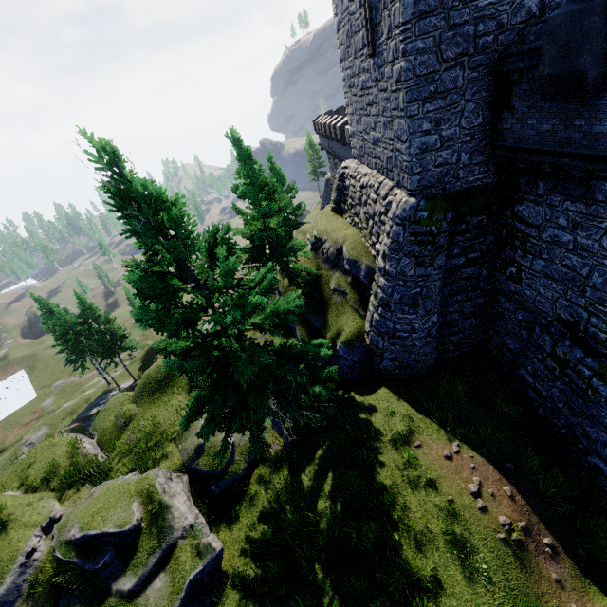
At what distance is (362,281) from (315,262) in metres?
5.01

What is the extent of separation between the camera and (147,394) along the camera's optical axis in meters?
18.6

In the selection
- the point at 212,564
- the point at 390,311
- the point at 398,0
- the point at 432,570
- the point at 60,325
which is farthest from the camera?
the point at 60,325

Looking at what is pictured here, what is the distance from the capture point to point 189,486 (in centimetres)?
1226

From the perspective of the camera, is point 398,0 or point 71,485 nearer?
point 398,0

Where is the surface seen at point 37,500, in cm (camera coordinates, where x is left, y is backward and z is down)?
(1109, -1265, 820)

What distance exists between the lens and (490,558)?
27.1ft

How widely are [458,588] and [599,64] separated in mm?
13203

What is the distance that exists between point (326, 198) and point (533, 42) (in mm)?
41140

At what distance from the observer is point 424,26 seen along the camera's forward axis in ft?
29.6

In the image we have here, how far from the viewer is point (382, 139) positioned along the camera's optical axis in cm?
1336

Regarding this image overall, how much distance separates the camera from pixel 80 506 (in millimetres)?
11453

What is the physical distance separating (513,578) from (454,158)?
1288cm

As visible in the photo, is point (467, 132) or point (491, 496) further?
point (467, 132)

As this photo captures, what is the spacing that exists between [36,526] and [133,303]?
1567 inches

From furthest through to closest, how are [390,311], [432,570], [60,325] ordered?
[60,325], [390,311], [432,570]

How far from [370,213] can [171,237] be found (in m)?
10.6

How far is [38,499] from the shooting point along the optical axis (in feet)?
41.7

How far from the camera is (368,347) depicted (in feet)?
49.0

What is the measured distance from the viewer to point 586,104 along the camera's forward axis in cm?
757

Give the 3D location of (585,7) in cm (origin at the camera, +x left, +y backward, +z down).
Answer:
(-611, -657, -642)

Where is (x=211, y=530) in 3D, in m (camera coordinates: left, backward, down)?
(3.53, -11.59, 8.68)

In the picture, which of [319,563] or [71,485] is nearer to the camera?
[319,563]
